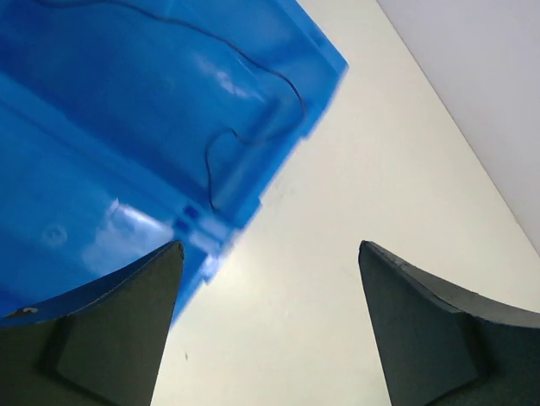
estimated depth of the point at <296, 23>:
21.4 cm.
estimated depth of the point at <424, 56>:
39.8 cm.
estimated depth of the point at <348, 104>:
37.9 cm.
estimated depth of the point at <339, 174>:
39.2 cm.
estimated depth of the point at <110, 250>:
29.5 cm.
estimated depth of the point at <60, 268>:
28.1 cm.
